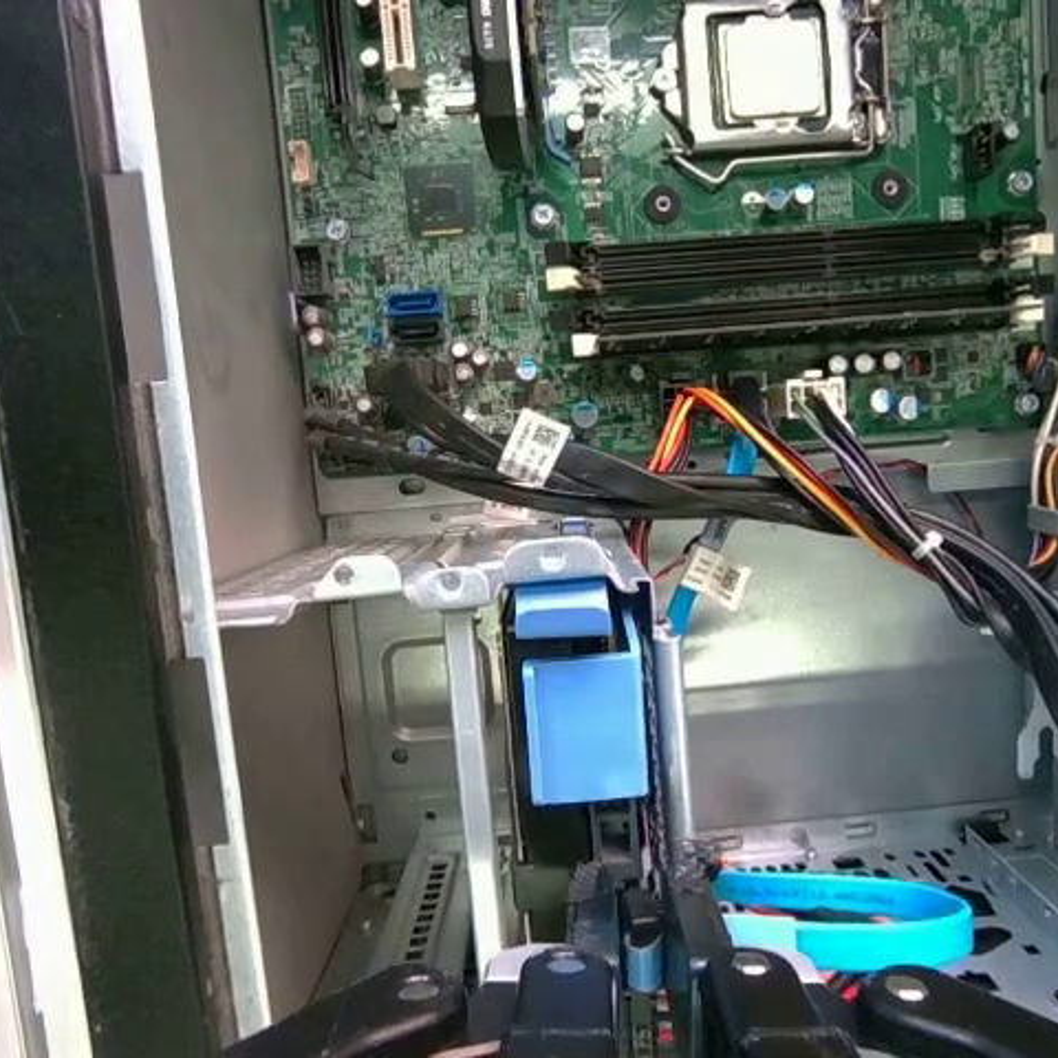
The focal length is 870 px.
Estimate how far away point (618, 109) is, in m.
0.28
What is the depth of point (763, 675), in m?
0.32
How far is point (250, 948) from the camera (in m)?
0.15
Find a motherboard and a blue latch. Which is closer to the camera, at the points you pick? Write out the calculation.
Motherboard: at (583, 210), depth: about 28.0 cm
Blue latch: at (583, 704), depth: about 15.4 cm
Comparison: 15.4 < 28.0
Closer to the camera: blue latch
